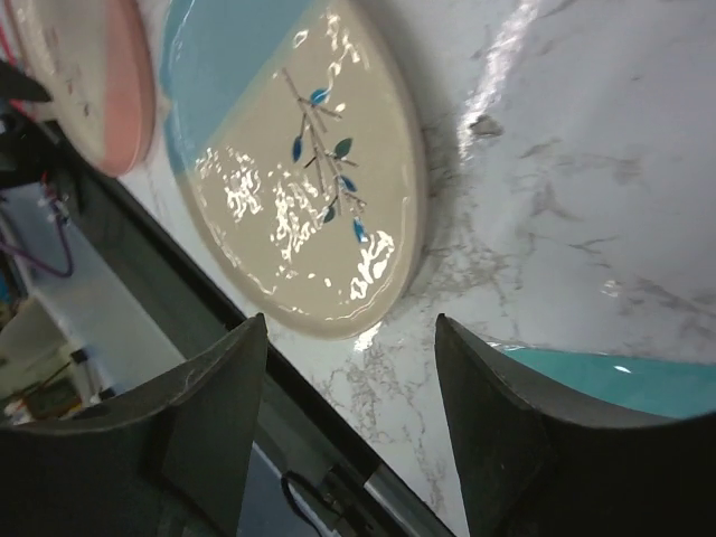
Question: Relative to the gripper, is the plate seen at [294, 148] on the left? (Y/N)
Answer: Y

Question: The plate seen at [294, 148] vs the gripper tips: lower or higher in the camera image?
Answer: The plate seen at [294, 148] is higher in the camera image.

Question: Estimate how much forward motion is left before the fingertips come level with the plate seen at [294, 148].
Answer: 12.3 cm in the pointing direction.

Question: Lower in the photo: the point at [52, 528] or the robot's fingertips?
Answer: The point at [52, 528] is lower in the photo.

